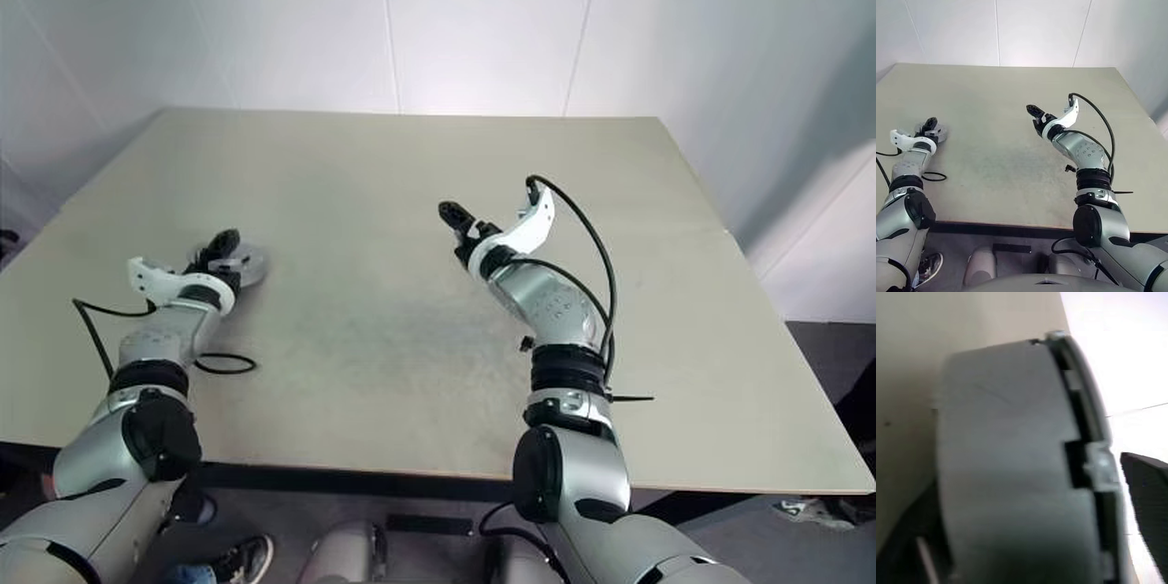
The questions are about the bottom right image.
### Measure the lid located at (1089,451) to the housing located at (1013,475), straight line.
2.1 cm

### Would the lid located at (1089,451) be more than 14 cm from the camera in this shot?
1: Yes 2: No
2: No

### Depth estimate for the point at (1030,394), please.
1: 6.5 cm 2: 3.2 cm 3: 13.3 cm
1: 6.5 cm

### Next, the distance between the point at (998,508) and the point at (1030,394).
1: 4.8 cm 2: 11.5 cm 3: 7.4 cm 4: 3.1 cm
4: 3.1 cm

